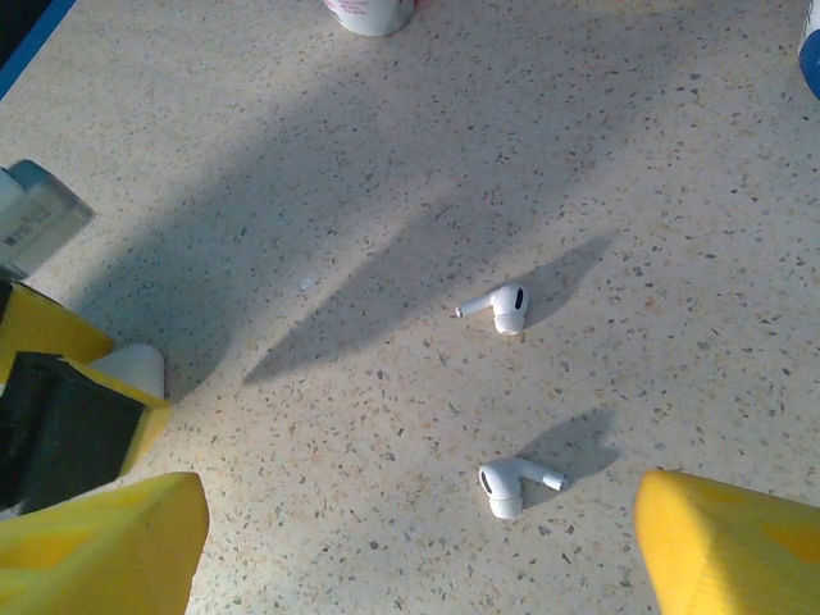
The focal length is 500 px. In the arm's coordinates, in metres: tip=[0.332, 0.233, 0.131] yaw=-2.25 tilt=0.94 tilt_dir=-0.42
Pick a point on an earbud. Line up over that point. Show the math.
Earbud: at (500, 477)
Going straight down, the gripper lands at: (517, 521)
Offset right in the picture ≈ -0.003 m
Offset up in the picture ≈ 0.015 m
Picture right, in the arm's axes = (cos(yaw), sin(yaw)) = (cos(-2.25), sin(-2.25)) = (-0.628, -0.778)
Picture up, in the arm's axes = (-sin(yaw), cos(yaw)) = (0.778, -0.628)
Move = offset right · picture right + offset up · picture up = -0.003 · (-0.628, -0.778) + 0.015 · (0.778, -0.628) = (0.014, -0.007) m
New position = tip + move = (0.332, 0.233) + (0.014, -0.007) = (0.346, 0.226) m
Distance to move = √(0.014² + (-0.007)²) = 0.016 m
Lined up before moving (within 0.02 m)? 0.016 < 0.02, so yes
